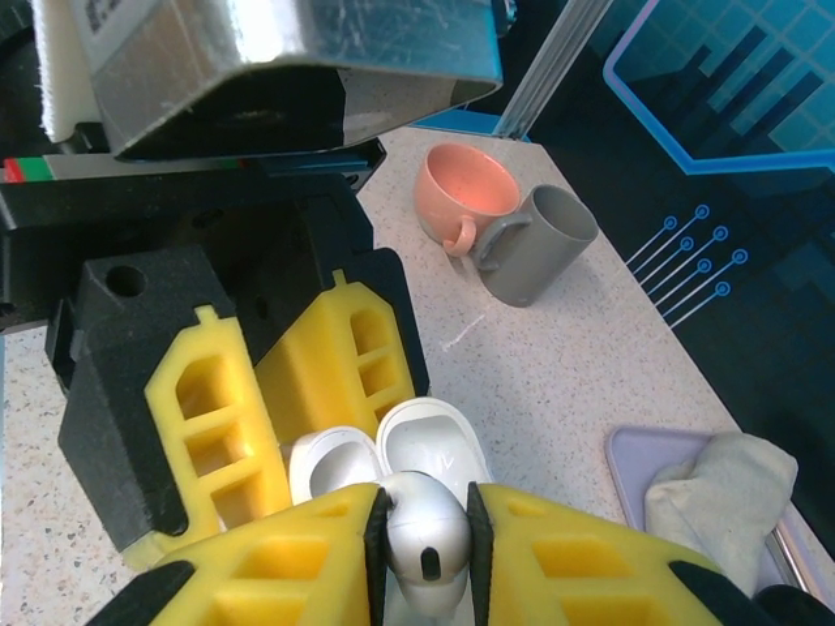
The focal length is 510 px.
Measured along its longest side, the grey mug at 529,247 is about 13 cm.
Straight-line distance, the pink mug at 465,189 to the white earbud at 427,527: 56 cm.
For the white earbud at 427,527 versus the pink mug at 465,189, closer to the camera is the white earbud.
